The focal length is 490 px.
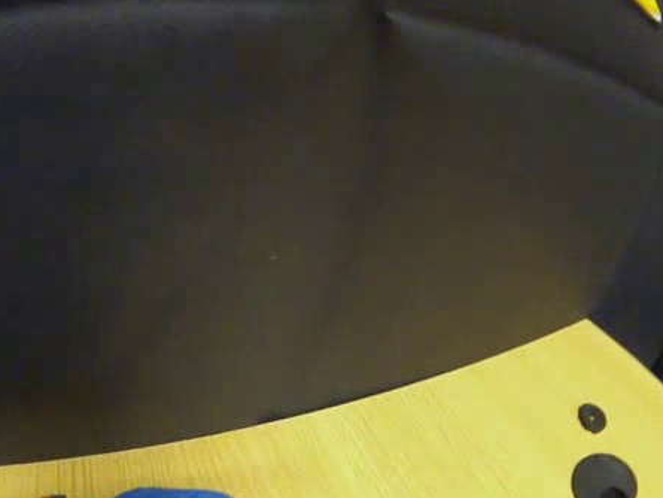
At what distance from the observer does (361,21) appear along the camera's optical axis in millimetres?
131

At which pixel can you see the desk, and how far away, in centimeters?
(420,476), 21.2 centimeters

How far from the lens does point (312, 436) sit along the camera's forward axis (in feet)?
0.75

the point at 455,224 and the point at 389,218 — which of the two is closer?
the point at 389,218

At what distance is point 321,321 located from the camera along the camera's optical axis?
0.20 meters

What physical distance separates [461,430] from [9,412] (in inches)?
9.13

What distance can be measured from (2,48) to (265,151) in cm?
8.0

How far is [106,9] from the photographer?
9.4 centimetres

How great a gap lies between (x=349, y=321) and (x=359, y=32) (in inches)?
5.17

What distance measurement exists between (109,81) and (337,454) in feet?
0.68

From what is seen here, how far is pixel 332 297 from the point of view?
193mm

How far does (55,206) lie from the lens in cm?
11.5

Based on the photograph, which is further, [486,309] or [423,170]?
[486,309]

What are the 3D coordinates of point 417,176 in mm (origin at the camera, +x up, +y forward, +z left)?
(30, 177, -35)

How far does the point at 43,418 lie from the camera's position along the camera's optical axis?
0.524ft

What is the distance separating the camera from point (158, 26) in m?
0.10

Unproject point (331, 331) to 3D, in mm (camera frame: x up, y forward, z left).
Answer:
(-40, 207, -1)
